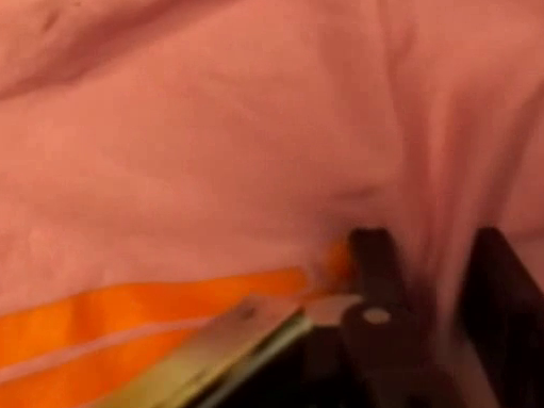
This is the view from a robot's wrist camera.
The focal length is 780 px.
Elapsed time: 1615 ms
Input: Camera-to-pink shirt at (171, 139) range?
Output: 184 mm
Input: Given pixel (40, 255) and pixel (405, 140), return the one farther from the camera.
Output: Pixel (40, 255)
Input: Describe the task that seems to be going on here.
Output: The gripper seems to be grasping or handling a piece of cloth, perhaps to move or fold it.
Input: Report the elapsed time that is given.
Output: The elapsed time given is 1615 ms.
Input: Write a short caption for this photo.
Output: Gripper pinching pink fabric
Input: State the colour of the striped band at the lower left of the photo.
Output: The band is bright orange, with a thin pale pink line running along it.
